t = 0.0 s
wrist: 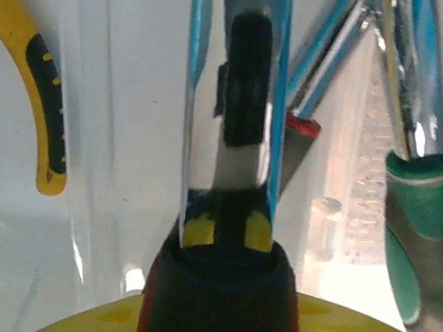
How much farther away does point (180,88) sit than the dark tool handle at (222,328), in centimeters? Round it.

approximately 12 centimetres

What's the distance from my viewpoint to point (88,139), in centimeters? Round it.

approximately 18 centimetres

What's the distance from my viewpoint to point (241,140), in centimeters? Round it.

approximately 6 centimetres

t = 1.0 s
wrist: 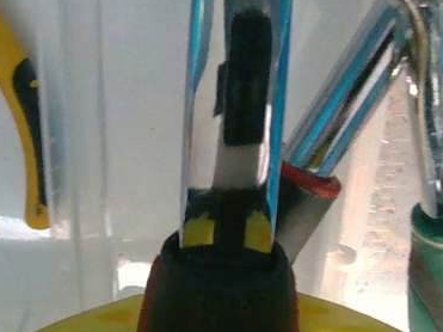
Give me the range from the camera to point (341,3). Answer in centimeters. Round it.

approximately 16 centimetres

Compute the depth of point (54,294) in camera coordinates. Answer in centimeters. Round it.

approximately 19 centimetres

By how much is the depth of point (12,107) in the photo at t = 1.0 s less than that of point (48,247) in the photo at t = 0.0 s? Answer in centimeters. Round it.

5 centimetres

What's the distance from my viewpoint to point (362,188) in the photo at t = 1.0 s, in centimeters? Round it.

approximately 19 centimetres

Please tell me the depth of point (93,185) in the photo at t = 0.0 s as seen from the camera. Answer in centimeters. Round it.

approximately 19 centimetres

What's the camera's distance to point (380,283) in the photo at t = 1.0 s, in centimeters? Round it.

approximately 21 centimetres

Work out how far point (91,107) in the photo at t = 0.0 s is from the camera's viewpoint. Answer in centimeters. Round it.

approximately 18 centimetres

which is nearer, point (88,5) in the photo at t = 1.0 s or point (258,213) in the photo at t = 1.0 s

point (258,213) in the photo at t = 1.0 s

